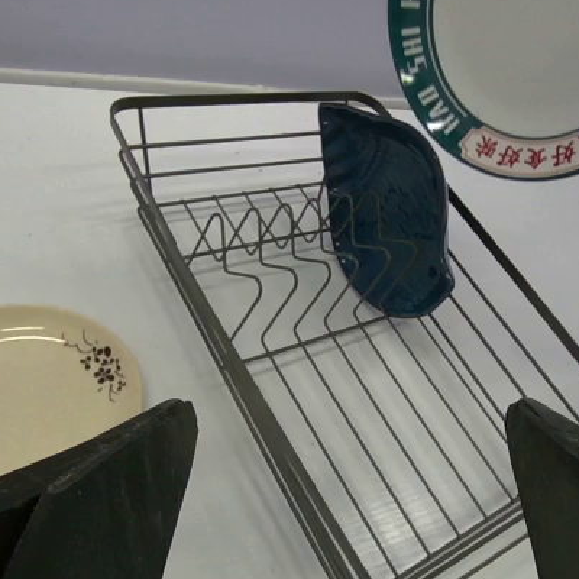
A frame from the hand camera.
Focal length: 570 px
> My fingers vs the cream plate at column 26, row 381: how far apart, left to right?
(a) right: 229 millimetres
(b) left: 229 millimetres
(b) left: 229 millimetres
> How much further along its pointing direction must the tool tip go to reach the level of the dark blue plate at column 384, row 174?
(a) 325 millimetres
(b) 153 millimetres
(c) 690 millimetres
(a) 325 millimetres
> Report fingertip-to-dish rack at column 374, row 410 range.
(a) 325 millimetres
(b) 222 millimetres
(a) 325 millimetres
> Do you need to move left to be aligned with the dark blue plate at column 384, row 174?
(a) No
(b) Yes
(a) No
> How far should I advance the hand so its fingertips are level with the cream plate at column 26, row 381?
(a) 257 millimetres
(b) 140 millimetres
(b) 140 millimetres
